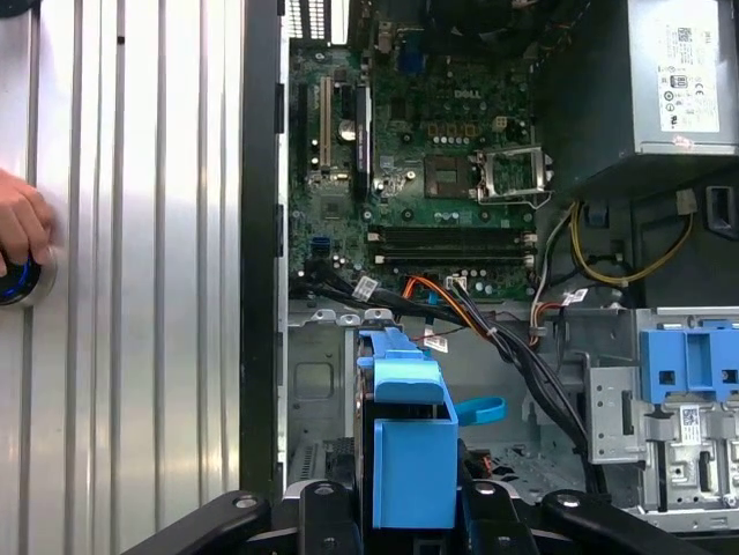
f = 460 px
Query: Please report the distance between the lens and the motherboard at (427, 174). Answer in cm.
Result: 43.9 cm
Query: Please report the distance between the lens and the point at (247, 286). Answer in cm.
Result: 26.6 cm
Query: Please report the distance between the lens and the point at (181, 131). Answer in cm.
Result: 44.6 cm
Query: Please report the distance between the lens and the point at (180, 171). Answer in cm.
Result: 44.3 cm
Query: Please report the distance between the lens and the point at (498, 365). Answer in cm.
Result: 45.3 cm
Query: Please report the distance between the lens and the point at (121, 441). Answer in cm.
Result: 42.2 cm
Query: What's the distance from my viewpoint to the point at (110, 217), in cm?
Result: 43.5 cm
